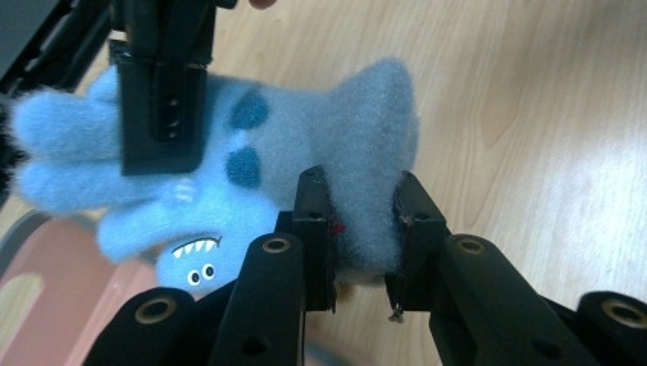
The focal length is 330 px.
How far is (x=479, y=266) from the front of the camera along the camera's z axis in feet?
0.215

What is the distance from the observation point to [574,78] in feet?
0.743

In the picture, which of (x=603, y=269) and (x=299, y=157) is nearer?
(x=299, y=157)

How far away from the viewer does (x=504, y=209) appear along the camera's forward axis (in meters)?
0.211

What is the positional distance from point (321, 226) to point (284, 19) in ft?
1.048

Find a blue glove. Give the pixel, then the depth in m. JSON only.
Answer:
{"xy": [252, 166], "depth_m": 0.104}

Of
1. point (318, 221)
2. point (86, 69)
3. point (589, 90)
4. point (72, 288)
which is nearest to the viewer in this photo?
point (318, 221)

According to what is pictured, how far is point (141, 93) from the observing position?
0.317ft

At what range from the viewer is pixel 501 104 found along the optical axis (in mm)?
236

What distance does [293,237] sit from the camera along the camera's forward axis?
73mm

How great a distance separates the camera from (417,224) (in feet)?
0.245

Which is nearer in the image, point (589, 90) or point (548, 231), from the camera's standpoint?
point (548, 231)

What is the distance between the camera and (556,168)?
210 mm

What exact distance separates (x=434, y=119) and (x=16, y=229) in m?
0.298

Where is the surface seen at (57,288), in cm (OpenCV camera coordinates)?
(-20.2, 8.0, 24.9)

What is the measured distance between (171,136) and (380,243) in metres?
0.068

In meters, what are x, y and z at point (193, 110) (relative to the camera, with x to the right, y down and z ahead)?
(-0.036, -0.020, 0.090)

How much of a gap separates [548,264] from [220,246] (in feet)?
0.621
